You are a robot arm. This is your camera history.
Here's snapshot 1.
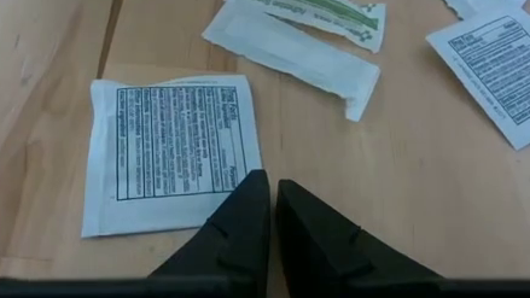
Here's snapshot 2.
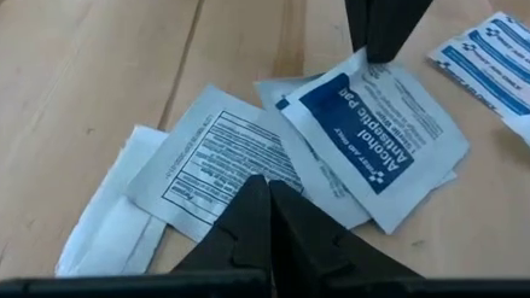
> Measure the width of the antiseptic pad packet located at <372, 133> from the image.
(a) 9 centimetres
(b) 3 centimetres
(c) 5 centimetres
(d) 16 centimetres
c
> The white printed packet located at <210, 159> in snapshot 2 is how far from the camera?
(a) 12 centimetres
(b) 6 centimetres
a
